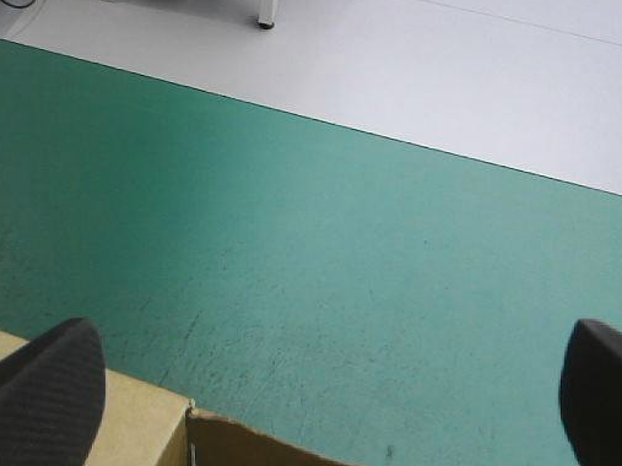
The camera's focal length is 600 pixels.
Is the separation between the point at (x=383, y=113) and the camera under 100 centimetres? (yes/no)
no
